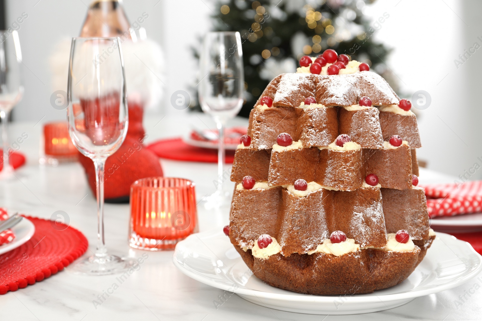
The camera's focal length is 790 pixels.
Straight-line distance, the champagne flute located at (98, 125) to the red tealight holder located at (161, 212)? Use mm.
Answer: 135
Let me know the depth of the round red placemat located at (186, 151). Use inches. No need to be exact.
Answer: 54
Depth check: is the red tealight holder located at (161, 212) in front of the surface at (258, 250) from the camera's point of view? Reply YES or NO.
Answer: NO
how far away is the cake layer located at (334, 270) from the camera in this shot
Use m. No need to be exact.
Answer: 0.67
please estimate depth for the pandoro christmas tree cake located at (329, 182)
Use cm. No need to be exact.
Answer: 68
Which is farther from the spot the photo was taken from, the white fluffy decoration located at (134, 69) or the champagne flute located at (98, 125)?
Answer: white fluffy decoration
